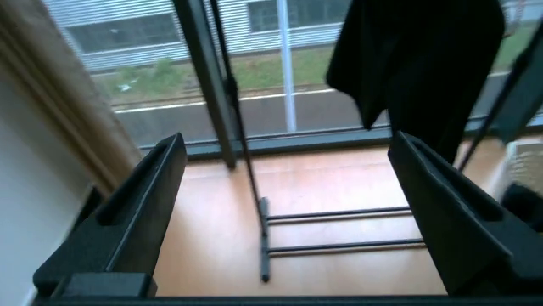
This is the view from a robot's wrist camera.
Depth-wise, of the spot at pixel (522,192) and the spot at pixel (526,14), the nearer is the spot at pixel (522,192).
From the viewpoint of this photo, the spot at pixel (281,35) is 1.23 m away.
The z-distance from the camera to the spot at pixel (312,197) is 1.43 m.
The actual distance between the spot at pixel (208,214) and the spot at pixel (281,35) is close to 0.94 m.
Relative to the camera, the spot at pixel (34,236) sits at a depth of 1.23 m.
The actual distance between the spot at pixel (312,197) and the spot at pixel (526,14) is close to 1.22 m.
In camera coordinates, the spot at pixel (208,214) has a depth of 1.44 m.
